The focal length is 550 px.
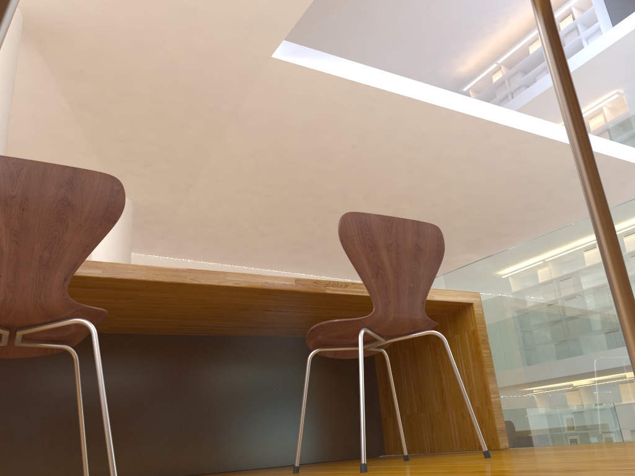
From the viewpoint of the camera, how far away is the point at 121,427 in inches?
82.7

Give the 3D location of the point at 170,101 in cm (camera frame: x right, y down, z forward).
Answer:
(-133, -123, 498)

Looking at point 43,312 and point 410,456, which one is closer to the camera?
point 43,312

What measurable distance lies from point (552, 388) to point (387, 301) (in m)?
0.89

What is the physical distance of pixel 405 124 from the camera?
5521 mm

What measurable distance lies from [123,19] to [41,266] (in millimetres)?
3457

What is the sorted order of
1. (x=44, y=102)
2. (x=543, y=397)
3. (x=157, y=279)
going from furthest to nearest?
(x=44, y=102)
(x=543, y=397)
(x=157, y=279)

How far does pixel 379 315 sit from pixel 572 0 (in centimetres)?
972

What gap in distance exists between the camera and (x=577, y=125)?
0.36 m

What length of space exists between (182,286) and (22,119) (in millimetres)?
4190

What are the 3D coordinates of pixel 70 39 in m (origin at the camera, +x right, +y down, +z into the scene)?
(-1.87, -1.50, 4.16)

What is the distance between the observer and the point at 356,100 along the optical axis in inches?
203

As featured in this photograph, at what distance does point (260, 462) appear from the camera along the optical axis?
2313 mm

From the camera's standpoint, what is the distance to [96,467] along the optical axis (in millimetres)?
2014

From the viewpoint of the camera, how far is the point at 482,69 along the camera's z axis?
11.6m

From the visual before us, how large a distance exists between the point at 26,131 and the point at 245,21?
2.47 meters

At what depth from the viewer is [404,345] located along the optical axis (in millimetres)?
2588

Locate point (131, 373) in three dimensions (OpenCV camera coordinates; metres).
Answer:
(-0.74, 0.54, 2.19)

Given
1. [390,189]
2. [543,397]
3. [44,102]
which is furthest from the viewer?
[390,189]

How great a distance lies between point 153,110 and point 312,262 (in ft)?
14.4

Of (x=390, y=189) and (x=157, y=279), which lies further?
(x=390, y=189)

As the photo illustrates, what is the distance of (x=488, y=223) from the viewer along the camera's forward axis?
306 inches

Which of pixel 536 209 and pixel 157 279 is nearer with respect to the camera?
pixel 157 279
